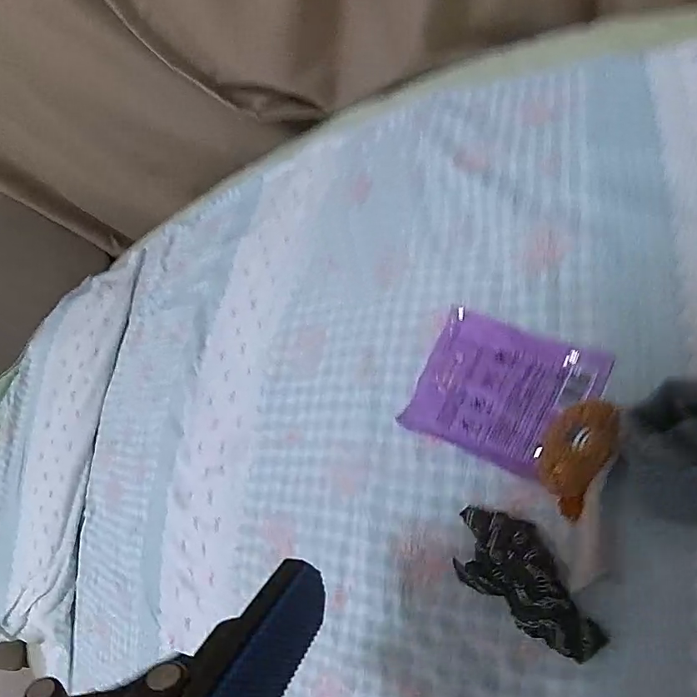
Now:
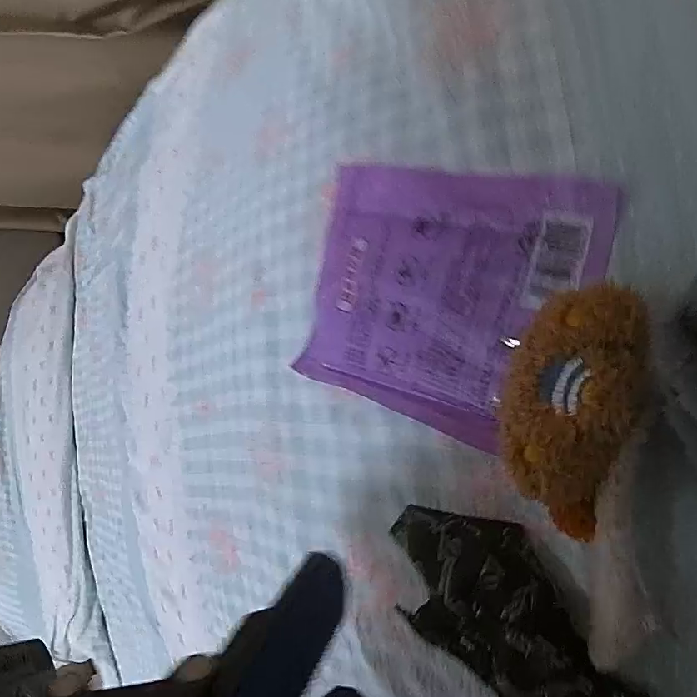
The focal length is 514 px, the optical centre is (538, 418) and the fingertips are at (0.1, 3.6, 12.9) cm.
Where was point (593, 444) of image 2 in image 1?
[589, 464]
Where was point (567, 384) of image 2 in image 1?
[580, 437]
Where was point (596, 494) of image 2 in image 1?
[585, 492]
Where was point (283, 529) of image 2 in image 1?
[352, 525]
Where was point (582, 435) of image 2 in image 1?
[584, 459]
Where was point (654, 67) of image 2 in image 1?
[641, 296]
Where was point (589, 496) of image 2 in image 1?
[581, 493]
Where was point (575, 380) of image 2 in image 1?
[585, 436]
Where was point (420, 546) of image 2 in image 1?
[479, 521]
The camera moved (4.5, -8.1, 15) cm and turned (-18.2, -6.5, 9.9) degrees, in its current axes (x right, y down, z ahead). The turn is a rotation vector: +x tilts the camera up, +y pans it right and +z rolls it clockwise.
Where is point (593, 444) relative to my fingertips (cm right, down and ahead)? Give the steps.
Same point in image 1: (589, 464)
Lens distortion: small
Corrected for the turn = (589, 464) rotated by (18.2, 6.5, -9.9) degrees = (644, 283)
Disparity in y = 283 - 444 = -161 px
Pixels from centre = 283 - 418 = -135 px
Depth = (focal length * move down - pixels from centre * move ahead) / disparity = (514 * (-8.1) - (-135) * 15) / (-161) = (-4163.4 - (-2025)) / (-161) = -2138.4 / (-161) = 13.3 cm
Right of the camera = (x - centre x) * depth / focal length = (593 - 538) * 13.3 / 514 = 1.4 cm
Down from the camera = (y - centre y) * depth / focal length = (444 - 418) * 13.3 / 514 = 0.7 cm
From the fingertips = (right, down, depth) - fingertips = (1.4, 0.7, 13.3) - (0.1, 3.6, 12.9) = (1.3, -2.9, 0.4) cm
If I closed now, would that point be between the fingertips? no
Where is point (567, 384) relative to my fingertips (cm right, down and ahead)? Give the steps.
Same point in image 1: (580, 437)
Lens distortion: small
Corrected for the turn = (580, 437) rotated by (18.2, 6.5, -9.9) degrees = (631, 256)
Disparity in y = 256 - 384 = -128 px
Pixels from centre = 256 - 418 = -162 px
Depth = (focal length * move down - pixels from centre * move ahead) / disparity = (514 * (-8.1) - (-162) * 15) / (-128) = (-4163.4 - (-2430)) / (-128) = -1733.4 / (-128) = 13.5 cm
Right of the camera = (x - centre x) * depth / focal length = (567 - 538) * 13.5 / 514 = 0.8 cm
Down from the camera = (y - centre y) * depth / focal length = (384 - 418) * 13.5 / 514 = -0.9 cm
From the fingertips = (right, down, depth) - fingertips = (0.8, -0.9, 13.5) - (0.1, 3.6, 12.9) = (0.7, -4.5, 0.6) cm
If I closed now, would that point be between the fingertips? no
